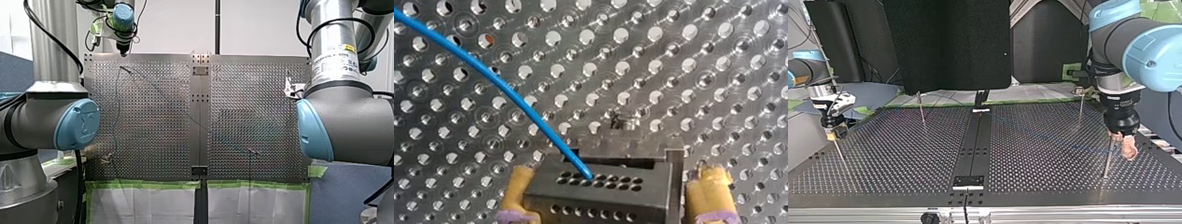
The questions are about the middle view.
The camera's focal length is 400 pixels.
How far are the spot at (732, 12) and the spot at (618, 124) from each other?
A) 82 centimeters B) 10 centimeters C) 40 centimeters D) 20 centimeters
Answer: B) 10 centimeters
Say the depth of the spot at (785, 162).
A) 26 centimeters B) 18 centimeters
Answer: A) 26 centimeters
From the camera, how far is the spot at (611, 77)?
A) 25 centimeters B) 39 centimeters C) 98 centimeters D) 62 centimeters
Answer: A) 25 centimeters
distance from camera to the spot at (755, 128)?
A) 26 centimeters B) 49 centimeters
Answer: A) 26 centimeters
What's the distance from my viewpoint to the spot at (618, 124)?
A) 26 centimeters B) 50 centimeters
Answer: A) 26 centimeters
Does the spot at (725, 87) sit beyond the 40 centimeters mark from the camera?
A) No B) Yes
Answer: A) No
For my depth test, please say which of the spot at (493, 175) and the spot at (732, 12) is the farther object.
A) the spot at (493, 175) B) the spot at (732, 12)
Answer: A) the spot at (493, 175)
